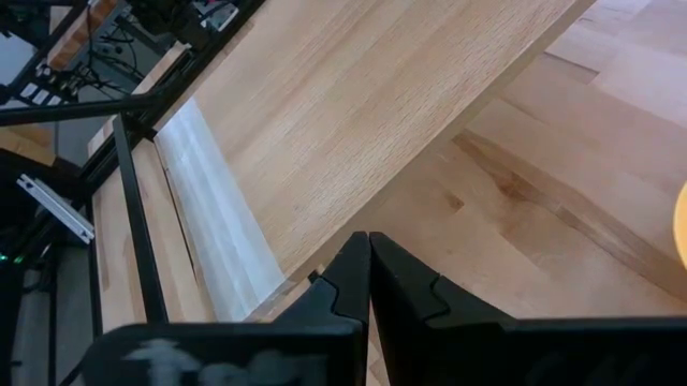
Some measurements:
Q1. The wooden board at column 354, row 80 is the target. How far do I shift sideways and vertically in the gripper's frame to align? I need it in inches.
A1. Left by 0.1 inches, up by 1.8 inches.

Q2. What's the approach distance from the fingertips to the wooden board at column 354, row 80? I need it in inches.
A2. 4.2 inches.

